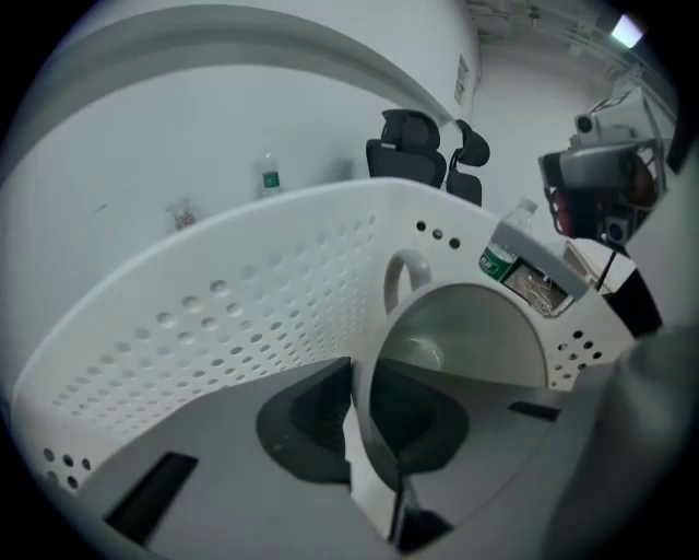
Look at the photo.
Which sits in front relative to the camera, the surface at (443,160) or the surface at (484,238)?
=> surface at (484,238)
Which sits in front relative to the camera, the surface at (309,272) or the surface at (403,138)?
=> surface at (309,272)
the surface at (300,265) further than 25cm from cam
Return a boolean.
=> False
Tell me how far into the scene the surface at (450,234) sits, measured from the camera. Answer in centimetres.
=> 11.3
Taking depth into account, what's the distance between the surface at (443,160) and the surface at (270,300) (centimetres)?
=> 74.1
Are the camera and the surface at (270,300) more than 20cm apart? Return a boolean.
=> False
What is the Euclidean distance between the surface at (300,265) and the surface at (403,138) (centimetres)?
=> 84.9
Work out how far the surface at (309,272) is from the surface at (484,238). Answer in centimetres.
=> 12.6
